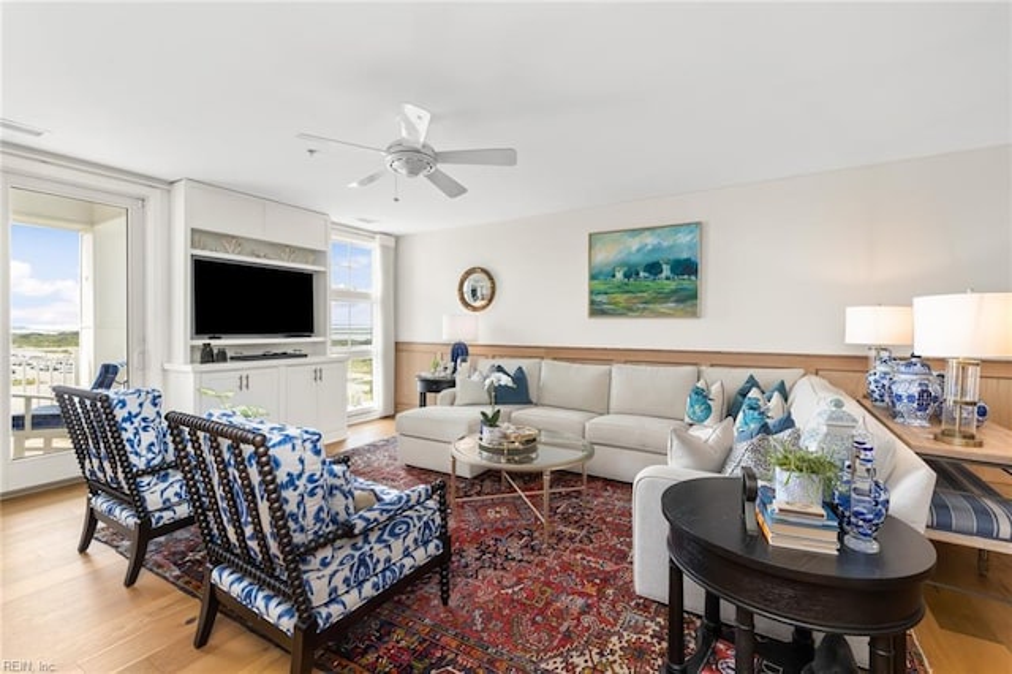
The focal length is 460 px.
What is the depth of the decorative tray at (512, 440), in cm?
295.5
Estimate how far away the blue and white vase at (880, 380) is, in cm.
298.2
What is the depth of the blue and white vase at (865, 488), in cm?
127.1
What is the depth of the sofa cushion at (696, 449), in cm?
204.3
